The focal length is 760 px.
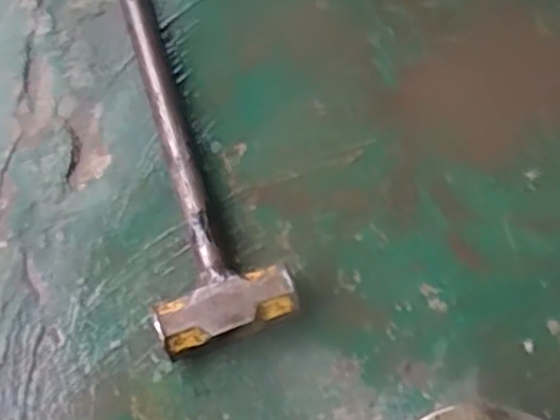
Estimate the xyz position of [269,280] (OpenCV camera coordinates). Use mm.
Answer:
(-8, 56, 594)

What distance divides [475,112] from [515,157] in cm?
5.5

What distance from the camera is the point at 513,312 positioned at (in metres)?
0.630

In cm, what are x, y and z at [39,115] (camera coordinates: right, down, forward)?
(-21.8, -8.6, 68.4)

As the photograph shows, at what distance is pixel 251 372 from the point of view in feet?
2.017

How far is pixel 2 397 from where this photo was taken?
0.610 meters

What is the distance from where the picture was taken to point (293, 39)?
2.342 feet

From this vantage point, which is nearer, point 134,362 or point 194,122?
point 134,362

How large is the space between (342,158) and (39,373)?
1.030ft

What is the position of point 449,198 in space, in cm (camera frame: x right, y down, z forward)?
(14.8, -1.0, 65.5)

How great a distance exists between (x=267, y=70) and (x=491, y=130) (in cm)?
21.1

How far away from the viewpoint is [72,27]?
27.93 inches

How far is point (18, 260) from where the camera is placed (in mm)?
647

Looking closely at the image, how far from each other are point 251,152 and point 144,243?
4.91 inches

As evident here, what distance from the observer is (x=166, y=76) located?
27.24 inches

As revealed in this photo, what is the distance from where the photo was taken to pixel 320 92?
69.5 centimetres

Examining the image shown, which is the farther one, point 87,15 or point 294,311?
point 87,15

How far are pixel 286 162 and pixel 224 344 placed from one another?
6.63 inches

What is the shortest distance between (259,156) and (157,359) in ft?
0.646

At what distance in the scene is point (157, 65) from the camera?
2.267 feet
